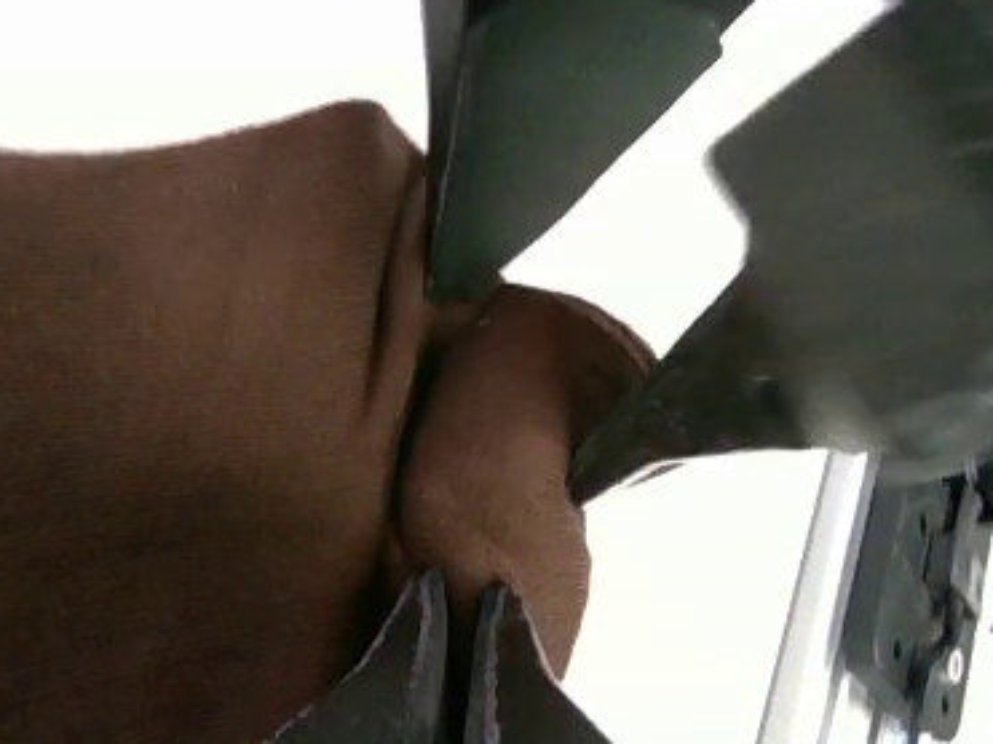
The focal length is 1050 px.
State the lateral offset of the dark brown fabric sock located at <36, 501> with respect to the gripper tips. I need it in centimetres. 5.0 left
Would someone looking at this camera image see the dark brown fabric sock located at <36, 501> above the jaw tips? yes
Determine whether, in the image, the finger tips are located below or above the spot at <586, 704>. above
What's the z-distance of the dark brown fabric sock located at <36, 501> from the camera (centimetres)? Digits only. 12.1
